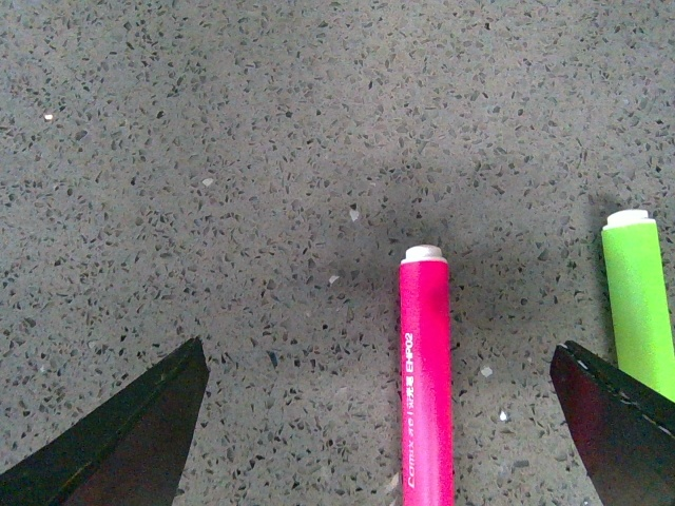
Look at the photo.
Q1. Which side of the frame, right or left, would you cut away to lose the pink pen at (425,380) while keeping the green marker at (639,299)?
A1. left

Q2. If a tool sweeps the green marker at (639,299) leftward in the camera image, does the green marker at (639,299) get closer to the pink pen at (425,380)?
A2. yes

